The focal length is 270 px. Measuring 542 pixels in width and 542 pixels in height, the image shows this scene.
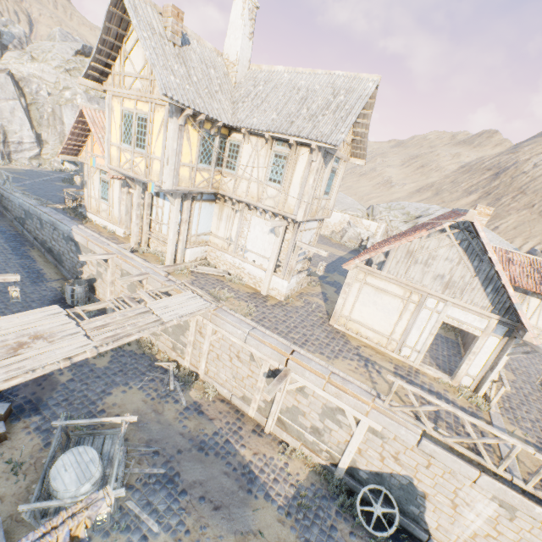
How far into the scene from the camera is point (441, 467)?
750cm

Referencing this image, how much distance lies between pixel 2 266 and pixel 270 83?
1713 cm

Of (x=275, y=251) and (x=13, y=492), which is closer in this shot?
(x=13, y=492)

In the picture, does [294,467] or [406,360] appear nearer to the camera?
[294,467]

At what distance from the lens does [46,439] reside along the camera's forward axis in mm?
8195

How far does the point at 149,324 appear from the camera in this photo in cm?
870

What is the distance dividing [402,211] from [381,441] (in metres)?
27.5

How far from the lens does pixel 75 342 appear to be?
24.0 feet

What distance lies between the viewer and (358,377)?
9.28 m

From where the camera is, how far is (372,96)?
11.3m

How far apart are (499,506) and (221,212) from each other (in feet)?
47.1

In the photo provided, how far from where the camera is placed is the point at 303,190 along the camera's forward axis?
438 inches

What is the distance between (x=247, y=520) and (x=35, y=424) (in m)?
7.15

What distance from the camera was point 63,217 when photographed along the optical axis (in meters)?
16.2

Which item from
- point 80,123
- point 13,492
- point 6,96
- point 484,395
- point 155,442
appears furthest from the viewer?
point 6,96

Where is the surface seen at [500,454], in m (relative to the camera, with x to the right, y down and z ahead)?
(6.50, 5.18, 7.66)

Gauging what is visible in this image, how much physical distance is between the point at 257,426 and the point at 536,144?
92.4 m

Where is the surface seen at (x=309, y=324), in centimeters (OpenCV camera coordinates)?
(167, 233, 1173)

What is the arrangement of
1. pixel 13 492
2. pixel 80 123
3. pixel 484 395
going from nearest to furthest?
pixel 13 492, pixel 484 395, pixel 80 123

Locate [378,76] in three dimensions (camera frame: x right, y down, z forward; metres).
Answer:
(4.27, -7.69, 10.72)

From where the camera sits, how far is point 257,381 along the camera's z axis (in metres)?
10.1

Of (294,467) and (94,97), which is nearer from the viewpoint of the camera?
(294,467)

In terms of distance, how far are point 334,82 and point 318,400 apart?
12.4m
